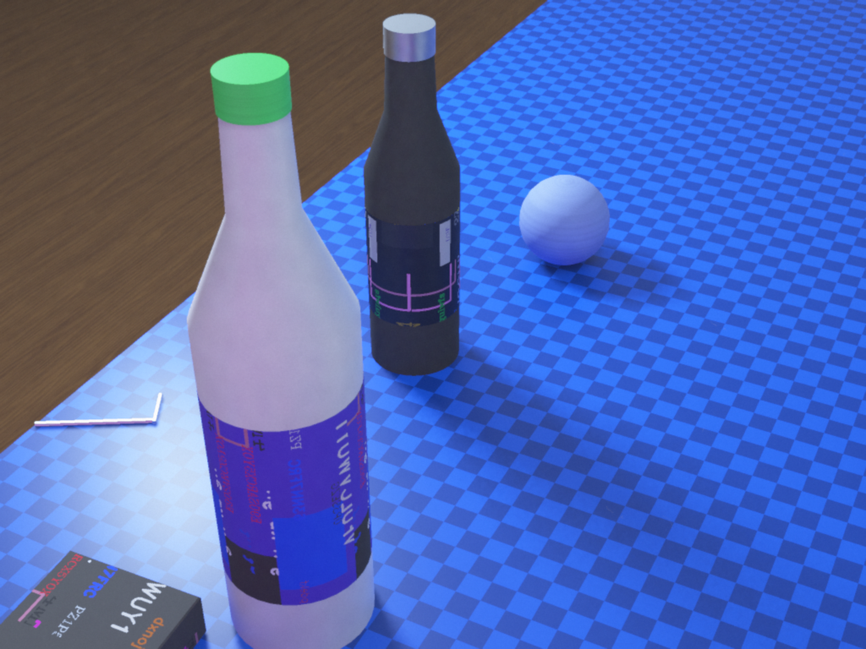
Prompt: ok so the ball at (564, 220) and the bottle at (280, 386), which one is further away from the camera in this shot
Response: The ball.

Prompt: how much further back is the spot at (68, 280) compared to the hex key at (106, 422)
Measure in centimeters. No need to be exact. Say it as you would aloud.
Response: One hundred forty-seven centimetres.

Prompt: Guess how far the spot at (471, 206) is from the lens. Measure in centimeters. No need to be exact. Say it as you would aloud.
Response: Ninety-nine centimetres.

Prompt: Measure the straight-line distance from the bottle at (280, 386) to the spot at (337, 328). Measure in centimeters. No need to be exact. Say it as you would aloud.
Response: Three centimetres.

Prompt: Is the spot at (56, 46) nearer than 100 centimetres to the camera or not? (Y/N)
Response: N.

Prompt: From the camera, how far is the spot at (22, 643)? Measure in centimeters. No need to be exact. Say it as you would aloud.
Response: Fifty-nine centimetres.

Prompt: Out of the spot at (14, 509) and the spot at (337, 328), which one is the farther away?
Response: The spot at (14, 509).

